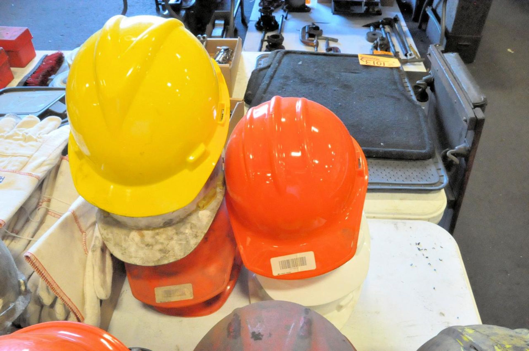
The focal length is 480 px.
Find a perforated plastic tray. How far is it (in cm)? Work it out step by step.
Pixel: (398, 167)
Endpoints: (262, 54), (438, 189)
Size in pixels = √((438 − 262)² + (189 − 54)²) = 222 px
Real size ≈ 46.0 cm
Depth = focal length × real size / size in pixels = 480 × 46.0 / 222 = 99.5 cm
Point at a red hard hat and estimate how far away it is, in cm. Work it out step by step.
Pixel: (295, 190)
Endpoints: (287, 98), (301, 278)
Size in pixels = √((301 − 287)² + (278 − 98)²) = 181 px
Real size ≈ 26.3 cm
Depth = focal length × real size / size in pixels = 480 × 26.3 / 181 = 69.7 cm
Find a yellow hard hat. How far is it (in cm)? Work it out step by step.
Pixel: (144, 116)
Endpoints: (139, 215), (150, 16)
Size in pixels = √((150 − 139)² + (215 − 16)²) = 199 px
Real size ≈ 27.2 cm
Depth = focal length × real size / size in pixels = 480 × 27.2 / 199 = 65.6 cm
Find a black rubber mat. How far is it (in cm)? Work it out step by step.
Pixel: (349, 99)
Endpoints: (268, 63), (431, 144)
Size in pixels = √((431 − 268)² + (144 − 63)²) = 182 px
Real size ≈ 45.1 cm
Depth = focal length × real size / size in pixels = 480 × 45.1 / 182 = 118.9 cm
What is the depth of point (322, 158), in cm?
67.2
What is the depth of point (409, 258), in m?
0.870
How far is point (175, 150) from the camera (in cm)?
66.3
